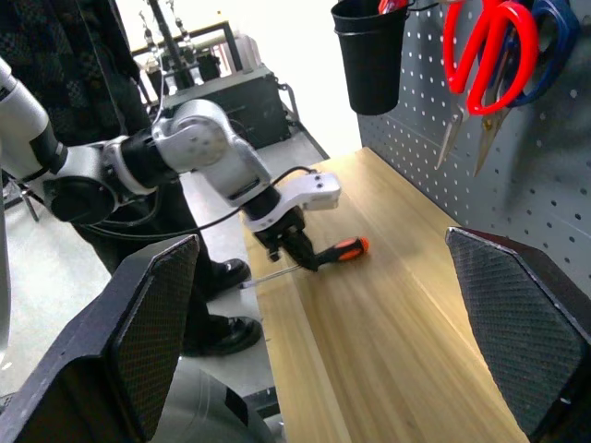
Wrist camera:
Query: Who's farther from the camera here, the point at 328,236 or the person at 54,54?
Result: the person at 54,54
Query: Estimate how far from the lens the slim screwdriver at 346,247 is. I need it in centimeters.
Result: 48.7 centimeters
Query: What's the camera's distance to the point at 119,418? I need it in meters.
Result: 0.065 meters
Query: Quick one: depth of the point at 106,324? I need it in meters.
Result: 0.061 meters
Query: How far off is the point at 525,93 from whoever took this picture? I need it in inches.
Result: 11.2 inches
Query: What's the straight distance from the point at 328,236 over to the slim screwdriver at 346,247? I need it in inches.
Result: 2.5 inches
